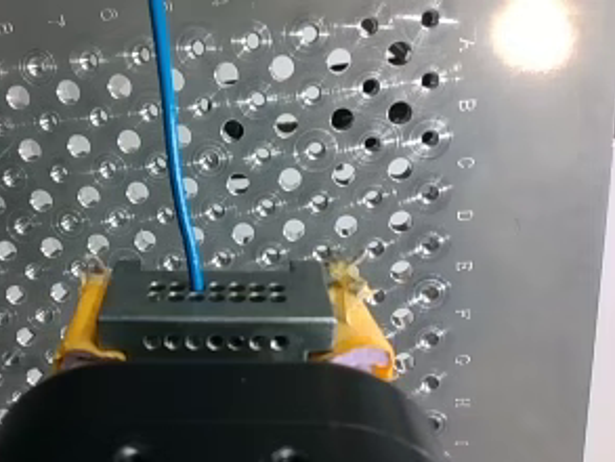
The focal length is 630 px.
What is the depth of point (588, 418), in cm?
29.3
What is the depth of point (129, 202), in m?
0.259
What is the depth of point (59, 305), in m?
0.271
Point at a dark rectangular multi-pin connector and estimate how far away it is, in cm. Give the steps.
Location: (261, 313)
Edges: (101, 311), (332, 311)
Size in the image = 332 - 101 = 231 px
Physical size ~ 4.0 cm
Depth = focal length * physical size / size in the image = 630 * 4.0 / 231 = 10.9 cm
